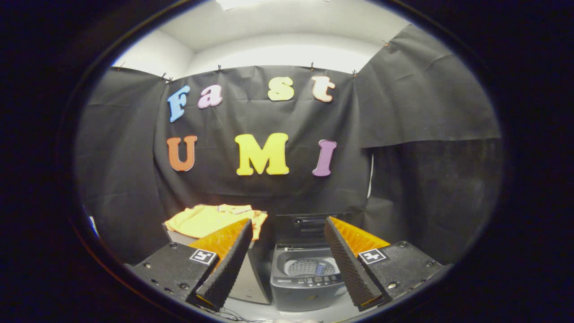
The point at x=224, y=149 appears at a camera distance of 35.6 inches.
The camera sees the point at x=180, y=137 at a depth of 33.5 inches.
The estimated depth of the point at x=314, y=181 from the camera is 39.6 inches.
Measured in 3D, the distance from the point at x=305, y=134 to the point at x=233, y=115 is 20.3 inches.
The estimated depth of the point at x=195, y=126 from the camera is 33.8 inches.
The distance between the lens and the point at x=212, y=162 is 35.6 inches.
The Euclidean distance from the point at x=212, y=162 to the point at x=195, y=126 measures 13.5 inches.
